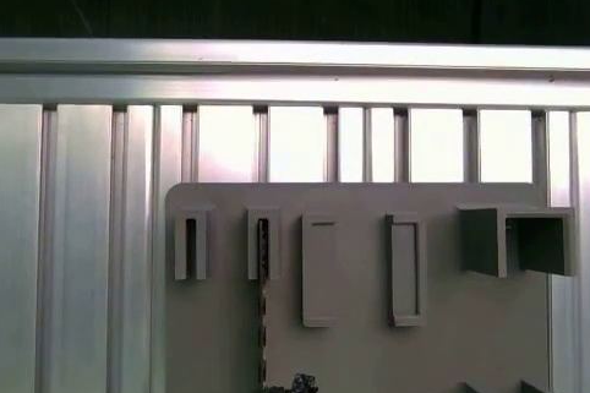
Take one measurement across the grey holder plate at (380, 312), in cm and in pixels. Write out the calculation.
True size: about 20.8 cm
Opposite edges: (168, 331), (547, 331)
Size in pixels = 547 - 168 = 379 px
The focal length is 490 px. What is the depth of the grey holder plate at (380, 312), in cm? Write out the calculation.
Distance from the camera = focal length * true size / size in pixels = 490 * 20.8 / 379 = 26.9 cm
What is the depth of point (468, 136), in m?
0.275
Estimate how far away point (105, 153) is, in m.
0.270
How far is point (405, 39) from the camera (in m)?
1.097
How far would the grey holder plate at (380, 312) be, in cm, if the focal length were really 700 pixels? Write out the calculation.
Distance from the camera = focal length * true size / size in pixels = 700 * 20.8 / 379 = 38.4 cm
